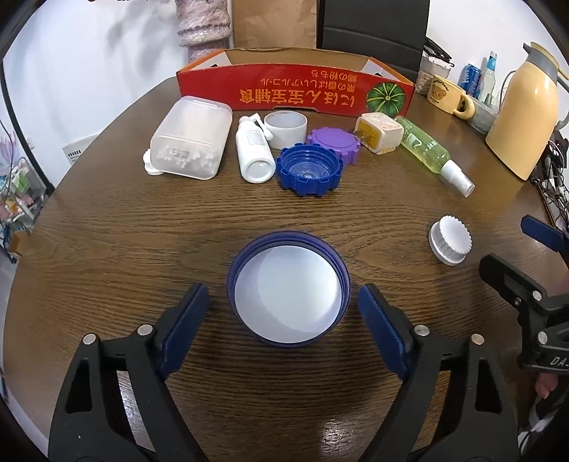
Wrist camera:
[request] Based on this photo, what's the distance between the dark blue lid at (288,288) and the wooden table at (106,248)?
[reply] 15.1cm
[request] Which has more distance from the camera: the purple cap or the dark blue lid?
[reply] the purple cap
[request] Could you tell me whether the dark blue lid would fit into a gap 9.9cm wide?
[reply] yes
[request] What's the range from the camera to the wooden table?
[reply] 13.8cm
